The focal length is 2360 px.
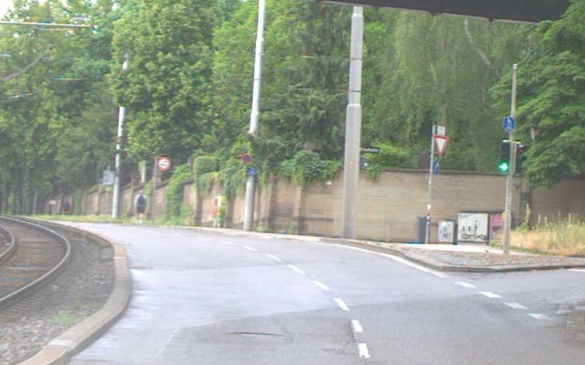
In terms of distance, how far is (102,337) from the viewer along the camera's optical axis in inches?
1133

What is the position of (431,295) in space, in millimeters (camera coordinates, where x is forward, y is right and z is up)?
(43471, 2552, -2081)

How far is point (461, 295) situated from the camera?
43.6m

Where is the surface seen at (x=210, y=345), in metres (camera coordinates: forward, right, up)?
(29.16, -1.01, -2.01)

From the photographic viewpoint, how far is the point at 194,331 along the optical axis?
105 feet

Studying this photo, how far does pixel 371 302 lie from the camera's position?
40595mm

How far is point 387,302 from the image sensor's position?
4079 centimetres

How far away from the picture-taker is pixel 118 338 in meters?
30.1

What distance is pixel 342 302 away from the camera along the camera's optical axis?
133 feet

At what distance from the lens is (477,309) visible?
130 ft

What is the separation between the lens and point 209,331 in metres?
32.0
